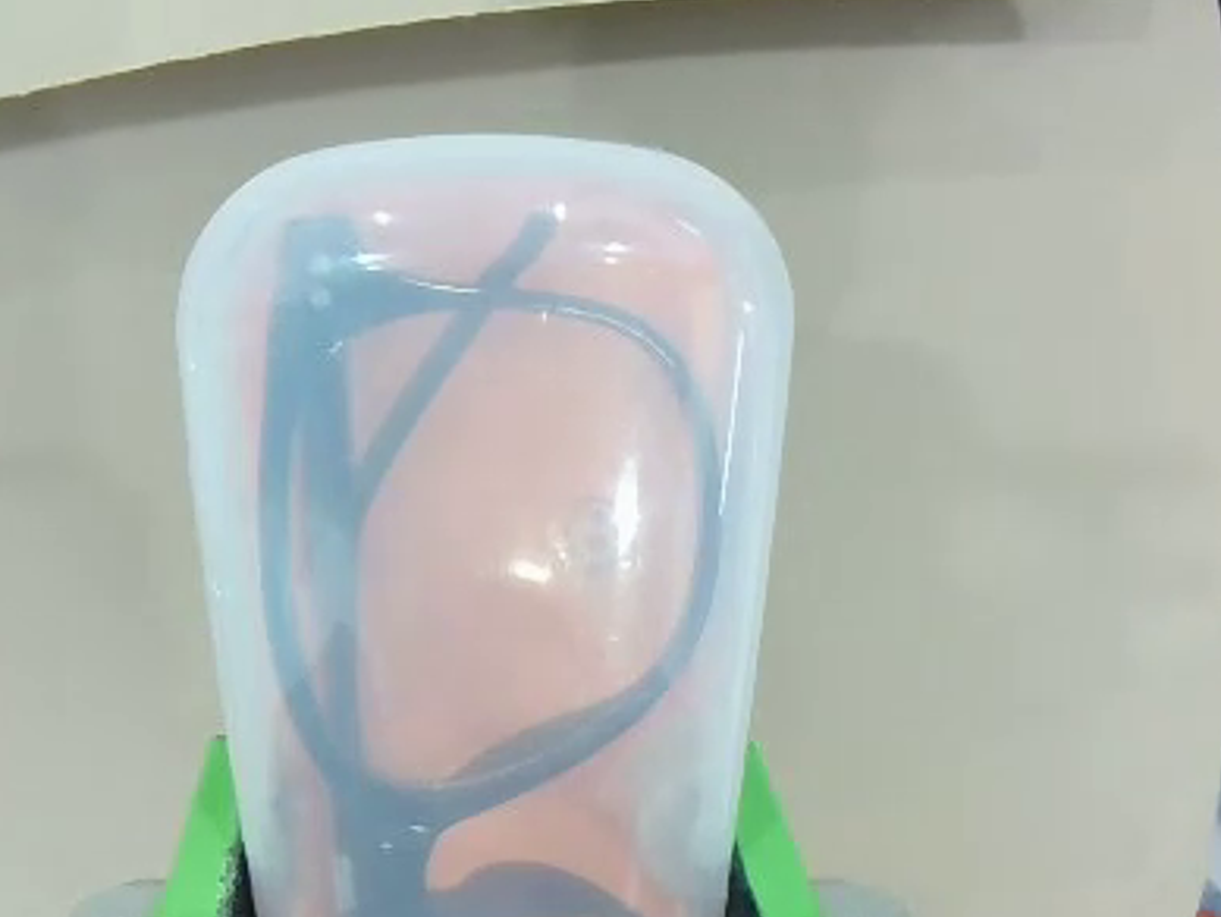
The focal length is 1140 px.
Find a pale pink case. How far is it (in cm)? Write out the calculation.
Position in the image: (481, 526)
Edge pixels: (221, 668), (751, 668)
Apparent size = 751 − 221 = 530 px
Physical size ≈ 5.4 cm
Distance from the camera = focal length × physical size / apparent size = 1140 × 5.4 / 530 = 11.6 cm
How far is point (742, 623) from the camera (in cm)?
11.3
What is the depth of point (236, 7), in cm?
22.8
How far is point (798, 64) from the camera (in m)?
0.280
